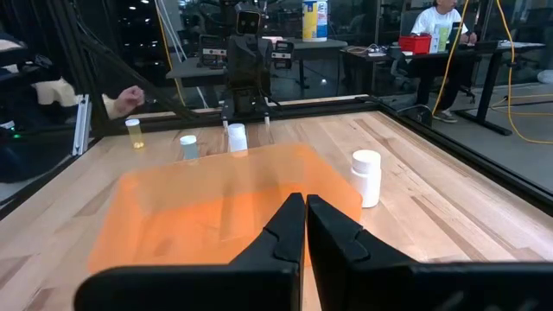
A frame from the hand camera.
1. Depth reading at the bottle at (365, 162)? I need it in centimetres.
35.2 cm.
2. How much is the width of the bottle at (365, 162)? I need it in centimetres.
3.7 cm.
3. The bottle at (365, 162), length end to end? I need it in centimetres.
7.6 cm.
